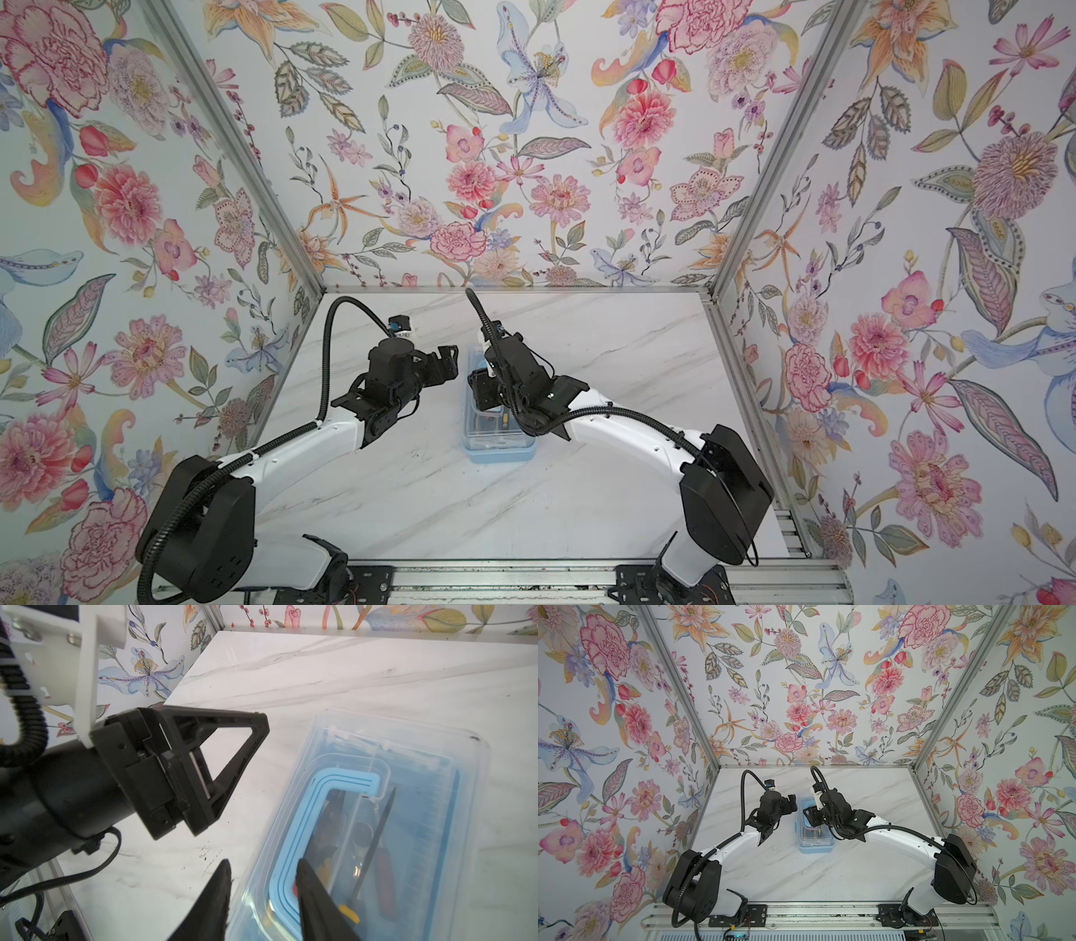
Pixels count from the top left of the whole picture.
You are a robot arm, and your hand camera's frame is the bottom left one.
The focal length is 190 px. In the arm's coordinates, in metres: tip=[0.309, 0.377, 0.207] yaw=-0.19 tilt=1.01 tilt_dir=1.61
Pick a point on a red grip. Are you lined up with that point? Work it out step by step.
Red grip: at (385, 884)
Spot straight below the gripper: (307, 873)
Offset right in the image: about 0.090 m
Offset up in the image: about -0.011 m
Image right, in the arm's axes = (cos(yaw), sin(yaw)) = (cos(-0.19), sin(-0.19)) = (0.982, -0.189)
Image up, in the arm's axes = (-sin(yaw), cos(yaw)) = (0.189, 0.982)
Move = offset right * image right + offset up * image up = 0.090 * (0.982, -0.189) + (-0.011) * (0.189, 0.982) = (0.086, -0.028) m
Target = tip + move = (0.309, 0.377) + (0.086, -0.028) = (0.395, 0.349) m
Distance to move = sqrt(0.086^2 + (-0.028)^2) = 0.090 m
Lined up (within 0.02 m)? 0.090 >= 0.02, so no
